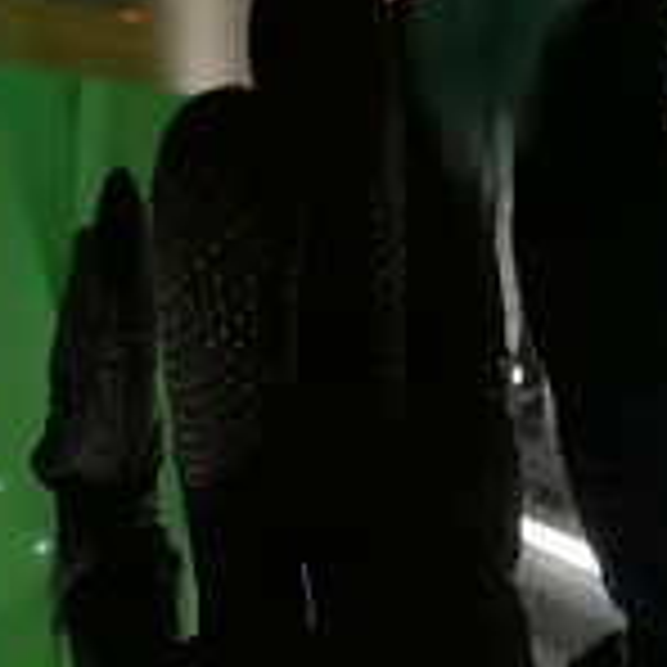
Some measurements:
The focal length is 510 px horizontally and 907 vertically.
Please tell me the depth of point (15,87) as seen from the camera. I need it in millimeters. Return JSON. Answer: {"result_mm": 1109}
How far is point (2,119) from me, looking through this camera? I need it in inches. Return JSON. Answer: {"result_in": 43.0}
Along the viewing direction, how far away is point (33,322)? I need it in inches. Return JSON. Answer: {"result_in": 45.2}
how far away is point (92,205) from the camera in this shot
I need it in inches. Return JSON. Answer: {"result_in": 49.1}
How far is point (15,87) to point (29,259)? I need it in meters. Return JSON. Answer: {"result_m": 0.215}
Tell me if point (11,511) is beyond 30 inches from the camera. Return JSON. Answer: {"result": true}
